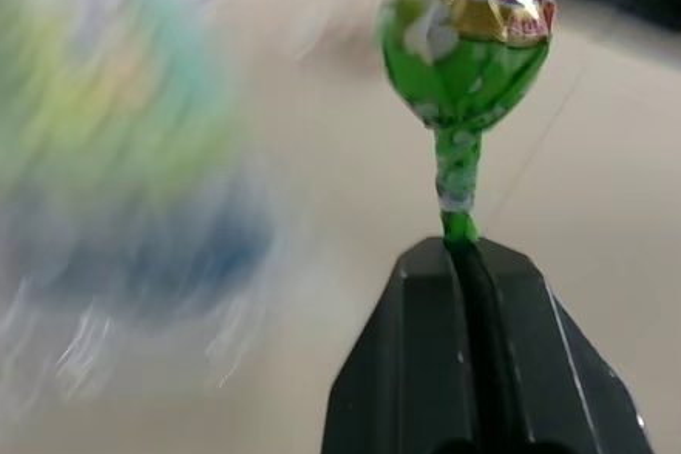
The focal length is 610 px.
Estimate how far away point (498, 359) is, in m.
0.066
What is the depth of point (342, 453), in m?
0.060
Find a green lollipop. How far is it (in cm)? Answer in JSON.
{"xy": [467, 14], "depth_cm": 8.6}
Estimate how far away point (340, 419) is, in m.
0.063
